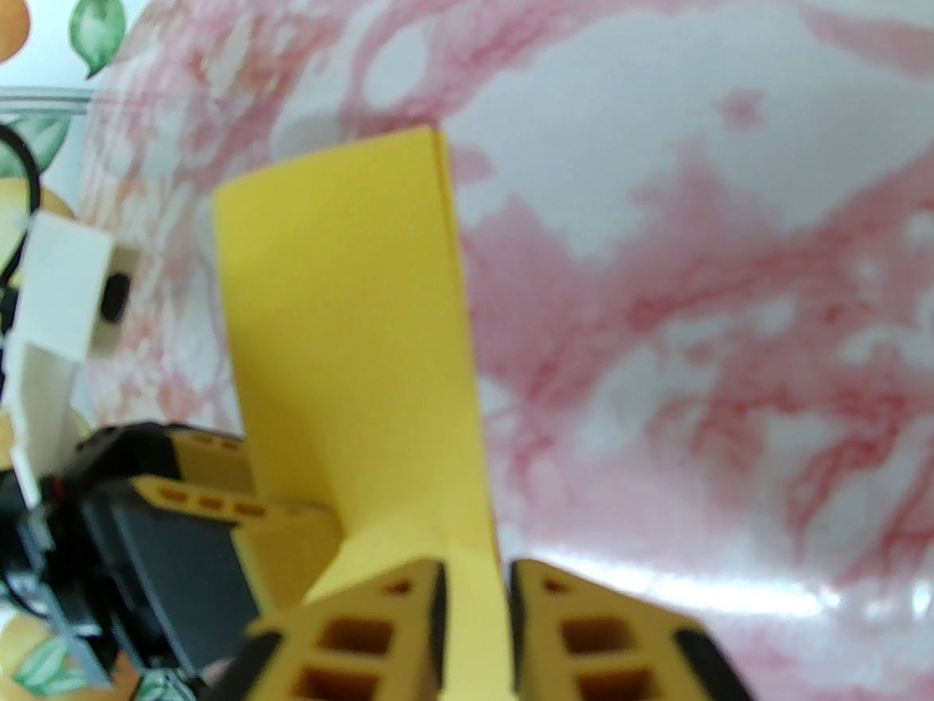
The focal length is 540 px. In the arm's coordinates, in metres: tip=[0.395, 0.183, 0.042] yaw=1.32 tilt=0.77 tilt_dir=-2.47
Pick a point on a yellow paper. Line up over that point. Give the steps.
Yellow paper: at (348, 327)
Going straight down, the gripper lands at: (593, 521)
Offset right in the image ~ -0.070 m
Offset up in the image ~ 0.047 m
Image right, in the arm's axes = (cos(yaw), sin(yaw)) = (cos(1.32), sin(1.32)) = (0.248, 0.969)
Image up, in the arm's axes = (-sin(yaw), cos(yaw)) = (-0.969, 0.248)
Move = offset right * image right + offset up * image up = -0.070 * (0.248, 0.969) + 0.047 * (-0.969, 0.248) = (-0.063, -0.056) m
Goal = tip + move = (0.395, 0.183) + (-0.063, -0.056) = (0.332, 0.127) m
Length of the move = sqrt((-0.063)**2 + (-0.056)**2) = 0.084 m
Lined up before moving (within 0.02 m)? 0.084 >= 0.02, so no
